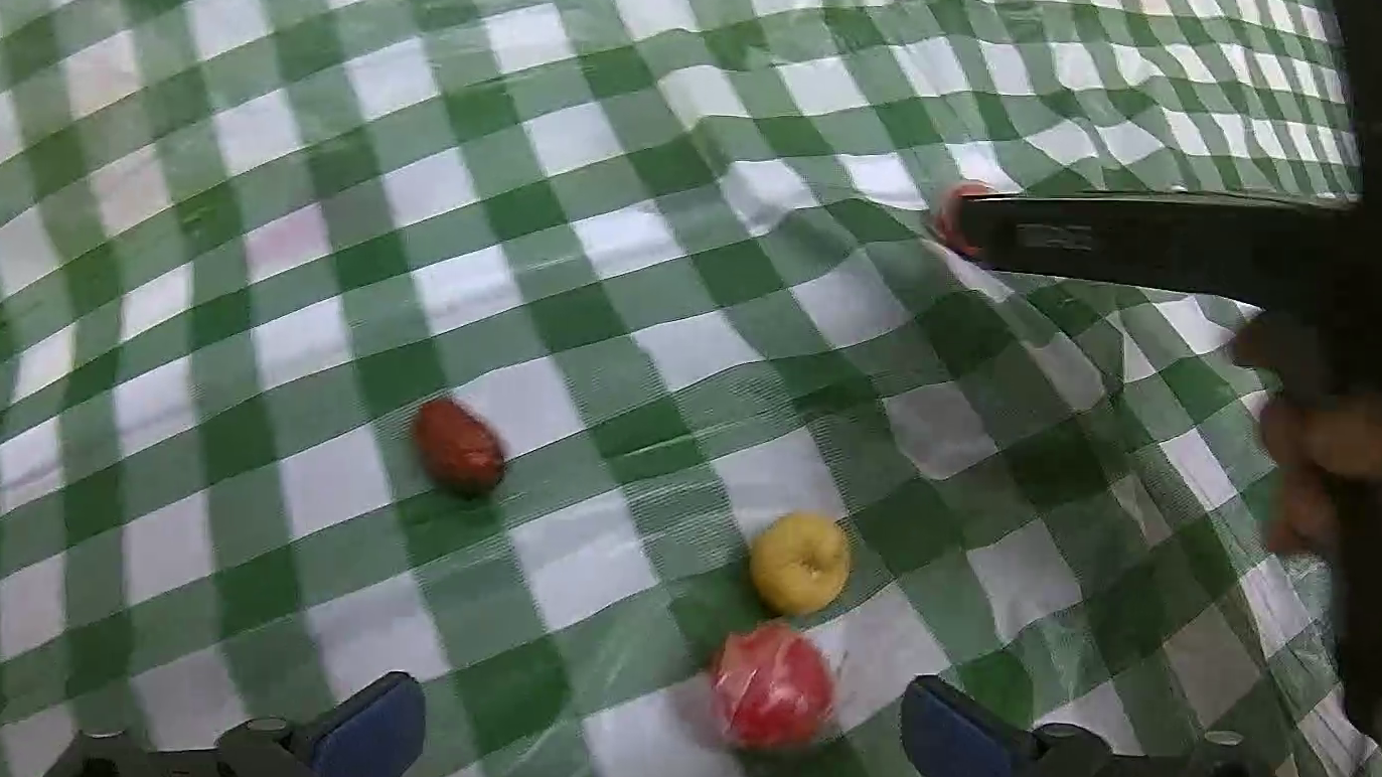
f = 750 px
- Where, left or right, would the brown date be in a top-bottom flipped copy of the picture?
- Left.
- Put a dot at the midpoint of the yellow fruit at pixel <799, 562> and the brown date: is the yellow fruit at pixel <799, 562> to the dot's right or left?
- Right.
- When a scanner sweeps this picture from top to bottom, does it reach the wrapped red fruit at pixel <775, 698> later than the brown date?
- Yes.
